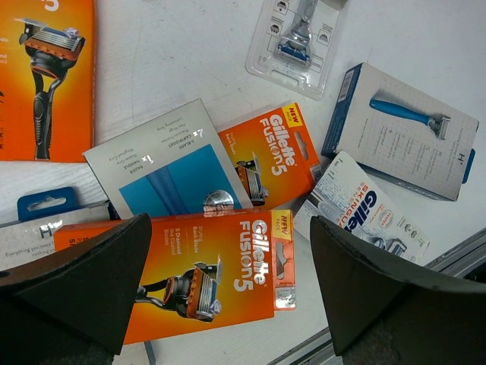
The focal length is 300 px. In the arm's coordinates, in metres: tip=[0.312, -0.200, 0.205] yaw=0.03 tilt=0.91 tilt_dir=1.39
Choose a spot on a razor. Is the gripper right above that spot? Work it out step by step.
Razor: at (53, 49)
Going straight down, the gripper lands at: (201, 204)
Offset right in the picture ≈ -0.134 m
Offset up in the picture ≈ 0.140 m
Picture right, in the arm's axes = (cos(yaw), sin(yaw)) = (cos(0.03), sin(0.03)) = (1.000, 0.030)
Picture up, in the arm's axes = (-sin(yaw), cos(yaw)) = (-0.030, 1.000)
Move = offset right × picture right + offset up × picture up = -0.134 × (1.000, 0.030) + 0.140 × (-0.030, 1.000) = (-0.138, 0.136) m
Target = tip + move = (0.312, -0.200) + (-0.138, 0.136) = (0.174, -0.064) m
Distance to move = √((-0.138)² + 0.136²) = 0.194 m
Lined up (within 0.02 m)? 0.194 ≥ 0.02, so no
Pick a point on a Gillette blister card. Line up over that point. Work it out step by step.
Gillette blister card: at (346, 197)
Going straight down, the gripper lands at: (201, 204)
Offset right in the picture ≈ 0.168 m
Offset up in the picture ≈ 0.005 m
Picture right, in the arm's axes = (cos(yaw), sin(yaw)) = (cos(0.03), sin(0.03)) = (1.000, 0.030)
Picture up, in the arm's axes = (-sin(yaw), cos(yaw)) = (-0.030, 1.000)
Move = offset right × picture right + offset up × picture up = 0.168 × (1.000, 0.030) + 0.005 × (-0.030, 1.000) = (0.168, 0.010) m
Target = tip + move = (0.312, -0.200) + (0.168, 0.010) = (0.480, -0.190) m
Distance to move = √(0.168² + 0.010²) = 0.168 m
Lined up before the move (within 0.02 m)? 0.168 ≥ 0.02, so no
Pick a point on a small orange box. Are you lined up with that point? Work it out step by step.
Small orange box: at (216, 271)
Going straight down, the gripper lands at: (201, 204)
Offset right in the picture ≈ 0.011 m
Offset up in the picture ≈ -0.057 m
Picture right, in the arm's axes = (cos(yaw), sin(yaw)) = (cos(0.03), sin(0.03)) = (1.000, 0.030)
Picture up, in the arm's axes = (-sin(yaw), cos(yaw)) = (-0.030, 1.000)
Move = offset right × picture right + offset up × picture up = 0.011 × (1.000, 0.030) + (-0.057) × (-0.030, 1.000) = (0.013, -0.057) m
Target = tip + move = (0.312, -0.200) + (0.013, -0.057) = (0.325, -0.257) m
Distance to move = √(0.013² + (-0.057)²) = 0.058 m
Lined up (within 0.02 m)? 0.058 ≥ 0.02, so no
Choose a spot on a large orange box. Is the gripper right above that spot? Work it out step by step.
Large orange box: at (48, 36)
Going straight down, the gripper lands at: (201, 204)
Offset right in the picture ≈ -0.137 m
Offset up in the picture ≈ 0.152 m
Picture right, in the arm's axes = (cos(yaw), sin(yaw)) = (cos(0.03), sin(0.03)) = (1.000, 0.030)
Picture up, in the arm's axes = (-sin(yaw), cos(yaw)) = (-0.030, 1.000)
Move = offset right × picture right + offset up × picture up = -0.137 × (1.000, 0.030) + 0.152 × (-0.030, 1.000) = (-0.142, 0.148) m
Target = tip + move = (0.312, -0.200) + (-0.142, 0.148) = (0.170, -0.052) m
Distance to move = √((-0.142)² + 0.148²) = 0.205 m
Lined up (within 0.02 m)? 0.205 ≥ 0.02, so no
